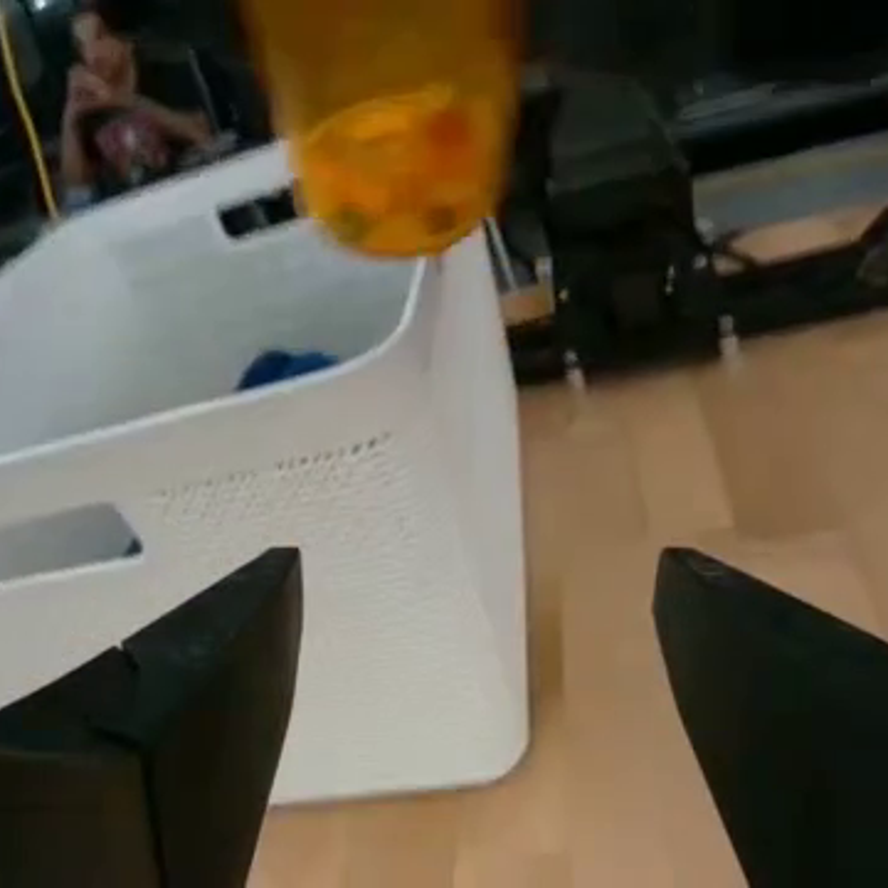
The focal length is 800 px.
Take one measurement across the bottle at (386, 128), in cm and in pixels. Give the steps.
True size ≈ 3.8 cm
Opposite edges: (277, 128), (511, 128)
Size in the image = 511 - 277 = 234 px
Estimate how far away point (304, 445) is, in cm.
23.2
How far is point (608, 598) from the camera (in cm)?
40.9
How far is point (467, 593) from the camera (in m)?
0.279
